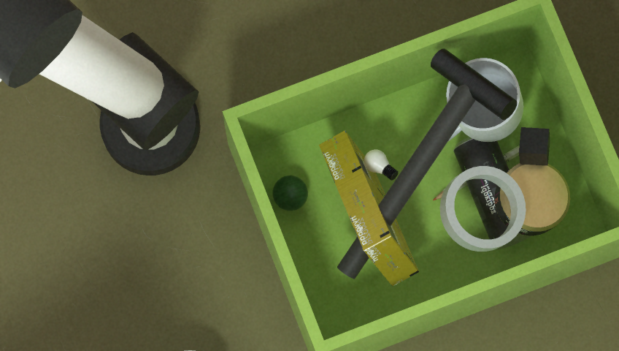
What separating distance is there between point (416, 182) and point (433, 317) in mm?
157

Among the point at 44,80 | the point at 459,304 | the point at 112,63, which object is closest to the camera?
the point at 112,63

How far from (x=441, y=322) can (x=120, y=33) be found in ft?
1.747

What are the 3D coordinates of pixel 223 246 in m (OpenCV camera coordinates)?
(-0.104, 0.086, 2.704)

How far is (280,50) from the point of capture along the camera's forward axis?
2.754 m

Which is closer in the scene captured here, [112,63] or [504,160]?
[112,63]

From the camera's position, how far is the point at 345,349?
254.6 cm

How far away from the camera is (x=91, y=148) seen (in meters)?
2.729

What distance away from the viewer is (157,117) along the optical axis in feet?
8.219

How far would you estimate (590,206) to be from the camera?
8.889 feet

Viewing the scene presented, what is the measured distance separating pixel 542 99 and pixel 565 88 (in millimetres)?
109

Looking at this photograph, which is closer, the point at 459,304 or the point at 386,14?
the point at 459,304

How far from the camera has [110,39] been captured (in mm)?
2251

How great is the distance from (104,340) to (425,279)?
39.2 cm

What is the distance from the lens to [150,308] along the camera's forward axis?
2.688 meters

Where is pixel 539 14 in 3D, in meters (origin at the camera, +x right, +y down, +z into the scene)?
(0.268, -0.188, 2.618)

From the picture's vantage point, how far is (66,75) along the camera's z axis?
84.52 inches

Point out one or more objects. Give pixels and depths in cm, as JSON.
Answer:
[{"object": "ball", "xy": [290, 193], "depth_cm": 267.1}, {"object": "box", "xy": [366, 209], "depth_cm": 257.3}]
